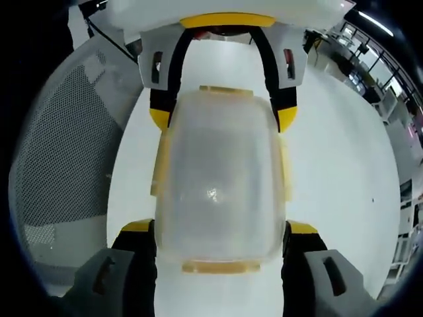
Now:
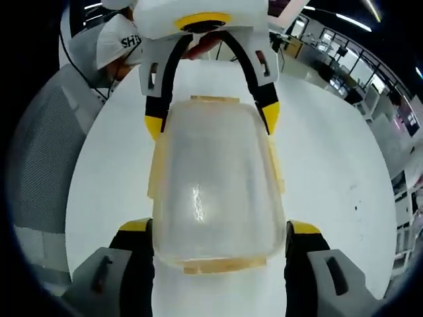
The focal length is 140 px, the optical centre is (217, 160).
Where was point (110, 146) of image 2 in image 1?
hidden
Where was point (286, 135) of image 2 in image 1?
[330, 129]
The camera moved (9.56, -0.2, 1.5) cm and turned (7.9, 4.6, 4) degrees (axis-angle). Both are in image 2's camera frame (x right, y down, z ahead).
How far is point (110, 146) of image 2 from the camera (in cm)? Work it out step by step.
In image 1: hidden, so can't triangulate
Depth ≈ 19.3 cm
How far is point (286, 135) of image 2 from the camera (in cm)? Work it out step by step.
In image 1: (330, 129)
Lens distortion: too large to triangulate
Depth ≈ 25.0 cm
